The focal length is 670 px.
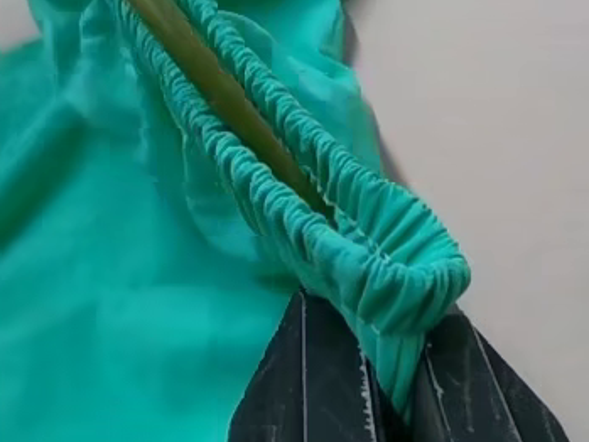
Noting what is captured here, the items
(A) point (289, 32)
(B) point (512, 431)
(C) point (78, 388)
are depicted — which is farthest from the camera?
(A) point (289, 32)

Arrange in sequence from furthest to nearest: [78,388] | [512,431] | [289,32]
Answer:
[289,32], [78,388], [512,431]

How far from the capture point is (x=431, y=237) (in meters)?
0.073

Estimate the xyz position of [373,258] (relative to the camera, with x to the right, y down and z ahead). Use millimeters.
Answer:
(8, 4, 69)

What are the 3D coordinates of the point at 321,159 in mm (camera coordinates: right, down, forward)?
(4, -8, 84)

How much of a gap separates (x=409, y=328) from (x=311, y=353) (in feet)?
0.034

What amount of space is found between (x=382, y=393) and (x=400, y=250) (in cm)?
1.6

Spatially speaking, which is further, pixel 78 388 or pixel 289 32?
pixel 289 32

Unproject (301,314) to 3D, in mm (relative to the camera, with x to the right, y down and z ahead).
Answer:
(1, 10, 73)

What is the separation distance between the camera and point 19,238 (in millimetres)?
219

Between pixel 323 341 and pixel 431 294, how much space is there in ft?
0.040

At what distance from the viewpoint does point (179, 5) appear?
0.108 metres

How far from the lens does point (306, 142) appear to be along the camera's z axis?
0.286ft

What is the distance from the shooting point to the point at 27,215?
223 millimetres

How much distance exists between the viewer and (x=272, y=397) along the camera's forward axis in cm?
6.5

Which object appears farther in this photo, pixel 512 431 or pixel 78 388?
pixel 78 388

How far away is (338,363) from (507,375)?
0.017 metres

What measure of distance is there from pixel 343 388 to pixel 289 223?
21 mm

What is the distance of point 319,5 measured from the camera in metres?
0.234

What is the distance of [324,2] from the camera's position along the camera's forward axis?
23.5 cm

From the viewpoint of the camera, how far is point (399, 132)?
23.1 centimetres
